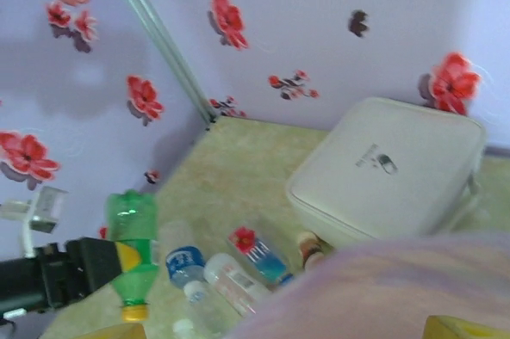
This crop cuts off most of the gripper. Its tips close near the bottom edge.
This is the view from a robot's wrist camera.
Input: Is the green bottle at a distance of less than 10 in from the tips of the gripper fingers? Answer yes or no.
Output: no
